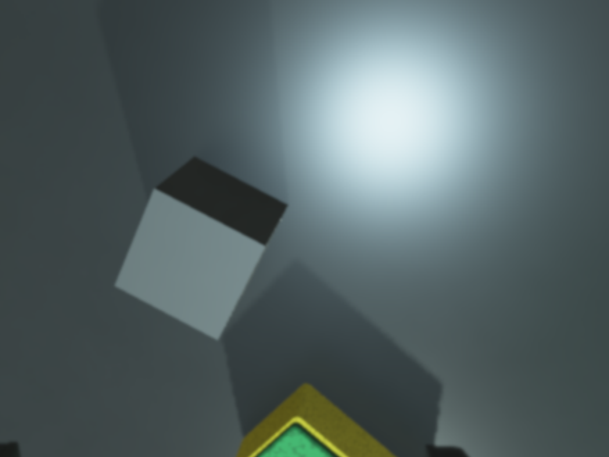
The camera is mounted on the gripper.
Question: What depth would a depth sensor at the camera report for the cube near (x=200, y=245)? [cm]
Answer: Estimated at 25.7 cm.

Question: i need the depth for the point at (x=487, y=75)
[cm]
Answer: Its depth is about 26.4 cm.

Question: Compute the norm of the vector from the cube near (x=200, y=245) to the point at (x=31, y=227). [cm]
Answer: Best guess: 12.4 cm.

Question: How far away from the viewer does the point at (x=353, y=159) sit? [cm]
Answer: Roughly 28.6 cm from the viewpoint.

